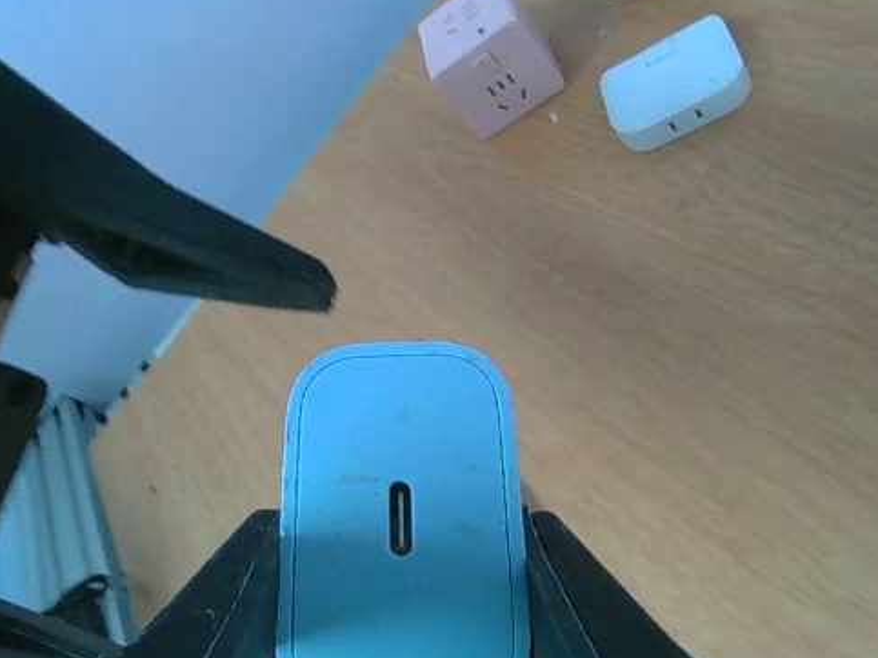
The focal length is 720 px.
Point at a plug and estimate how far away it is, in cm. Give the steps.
Location: (489, 62)
Opposite edges: (448, 1), (527, 112)
Size in the image = √((527 − 448)² + (112 − 1)²) = 136 px
Actual size ≈ 8.1 cm
Distance from the camera = focal length × actual size / size in the image = 720 × 8.1 / 136 = 42.9 cm
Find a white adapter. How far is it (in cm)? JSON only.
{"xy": [688, 80], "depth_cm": 33.8}
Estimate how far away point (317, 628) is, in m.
0.076
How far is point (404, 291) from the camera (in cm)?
42.2
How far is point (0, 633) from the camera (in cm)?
13.6
